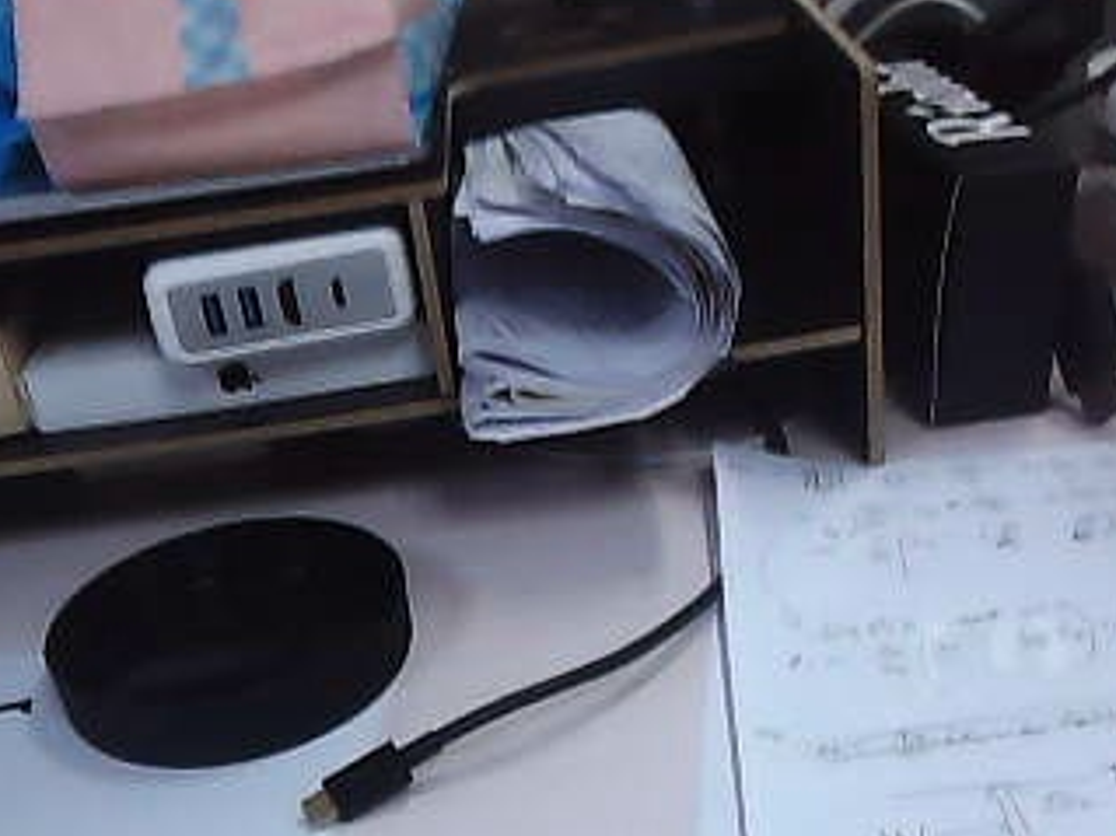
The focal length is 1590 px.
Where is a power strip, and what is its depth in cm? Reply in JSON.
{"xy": [239, 302], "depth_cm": 46.0}
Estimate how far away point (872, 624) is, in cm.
40.7
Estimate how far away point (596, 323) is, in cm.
43.6
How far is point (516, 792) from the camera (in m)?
0.371
